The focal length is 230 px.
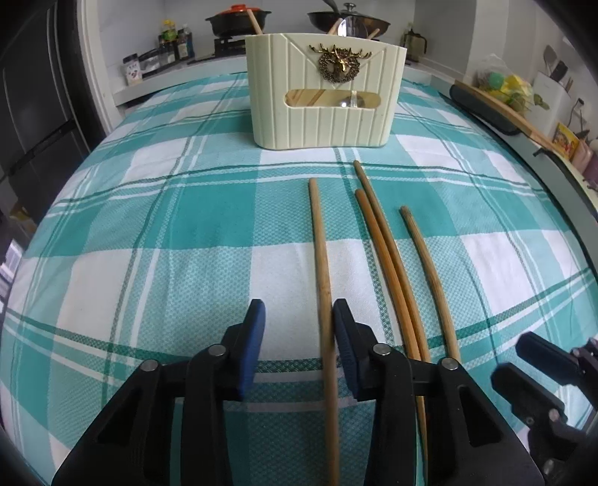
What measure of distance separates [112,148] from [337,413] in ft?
1.472

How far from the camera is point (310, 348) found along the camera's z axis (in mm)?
112

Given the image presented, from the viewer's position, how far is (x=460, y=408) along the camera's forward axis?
0.140 ft

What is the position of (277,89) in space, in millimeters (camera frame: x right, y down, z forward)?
(-18, -140, 171)

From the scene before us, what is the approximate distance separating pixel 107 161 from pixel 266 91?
264mm

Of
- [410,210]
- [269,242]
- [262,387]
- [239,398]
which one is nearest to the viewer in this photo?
[239,398]

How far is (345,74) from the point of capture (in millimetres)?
161

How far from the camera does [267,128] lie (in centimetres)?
20.5

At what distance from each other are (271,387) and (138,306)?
98 millimetres

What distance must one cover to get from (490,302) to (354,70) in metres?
0.222

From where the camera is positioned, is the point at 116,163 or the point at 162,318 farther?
the point at 116,163

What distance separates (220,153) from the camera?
0.730 ft

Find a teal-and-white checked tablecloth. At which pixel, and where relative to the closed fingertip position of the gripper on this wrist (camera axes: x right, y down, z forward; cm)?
(157,231), offset (-11.0, -4.7, 2.7)

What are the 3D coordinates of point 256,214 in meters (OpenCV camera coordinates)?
(-0.030, -0.025, 0.169)

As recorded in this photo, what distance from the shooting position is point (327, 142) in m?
0.223

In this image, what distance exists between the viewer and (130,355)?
101 mm

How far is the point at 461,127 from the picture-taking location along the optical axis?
12.68 inches

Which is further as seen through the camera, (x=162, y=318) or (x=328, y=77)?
(x=328, y=77)

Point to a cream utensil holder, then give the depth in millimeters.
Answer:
(324, 91), 177 millimeters
